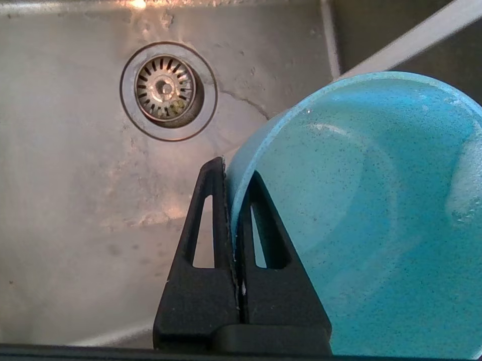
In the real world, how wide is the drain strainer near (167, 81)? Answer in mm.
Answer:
119
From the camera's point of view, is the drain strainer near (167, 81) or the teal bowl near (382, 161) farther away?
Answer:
drain strainer
